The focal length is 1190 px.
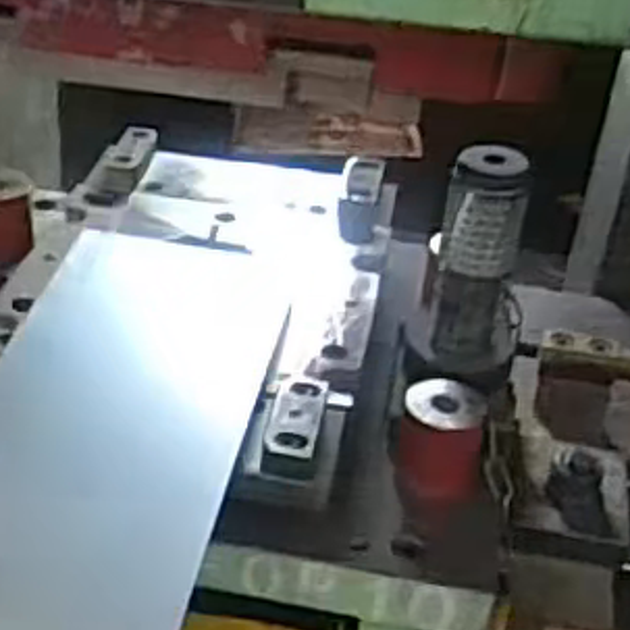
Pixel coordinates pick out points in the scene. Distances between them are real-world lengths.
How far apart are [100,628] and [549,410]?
22.38 inches

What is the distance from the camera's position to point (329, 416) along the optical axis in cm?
71.8

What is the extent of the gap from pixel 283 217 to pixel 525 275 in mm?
772

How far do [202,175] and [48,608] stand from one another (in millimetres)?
476

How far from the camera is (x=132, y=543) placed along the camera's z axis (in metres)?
0.602

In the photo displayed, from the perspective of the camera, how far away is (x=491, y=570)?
2.482 ft

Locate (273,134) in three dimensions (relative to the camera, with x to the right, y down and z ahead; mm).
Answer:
(-76, -321, 2147)

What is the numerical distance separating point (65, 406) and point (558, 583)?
0.404m

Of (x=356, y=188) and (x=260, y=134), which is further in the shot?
(x=260, y=134)

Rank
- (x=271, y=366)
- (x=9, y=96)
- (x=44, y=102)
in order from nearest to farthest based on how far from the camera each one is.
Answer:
(x=271, y=366), (x=9, y=96), (x=44, y=102)

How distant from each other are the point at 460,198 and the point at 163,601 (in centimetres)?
32.3

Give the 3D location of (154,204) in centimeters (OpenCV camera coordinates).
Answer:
(-12.4, -8.5, 91.6)

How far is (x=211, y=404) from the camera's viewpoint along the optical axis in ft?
2.276

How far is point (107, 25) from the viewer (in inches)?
23.44

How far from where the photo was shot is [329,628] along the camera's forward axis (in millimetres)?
704

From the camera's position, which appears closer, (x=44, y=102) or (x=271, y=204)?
(x=271, y=204)

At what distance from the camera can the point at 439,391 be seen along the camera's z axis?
743 mm

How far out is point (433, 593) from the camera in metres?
0.689

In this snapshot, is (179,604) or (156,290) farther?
(156,290)

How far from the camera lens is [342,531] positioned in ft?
2.257

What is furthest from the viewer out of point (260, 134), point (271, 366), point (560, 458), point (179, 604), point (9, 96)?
point (260, 134)

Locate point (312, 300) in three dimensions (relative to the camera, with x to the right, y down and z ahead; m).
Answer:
(-0.002, -0.010, 0.815)

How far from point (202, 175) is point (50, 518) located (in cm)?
41.8
